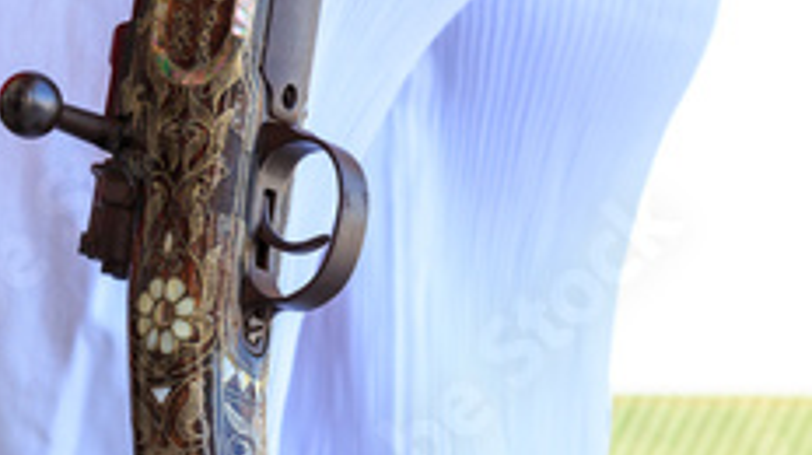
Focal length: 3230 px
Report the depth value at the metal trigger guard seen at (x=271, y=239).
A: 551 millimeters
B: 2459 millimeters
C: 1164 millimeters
C
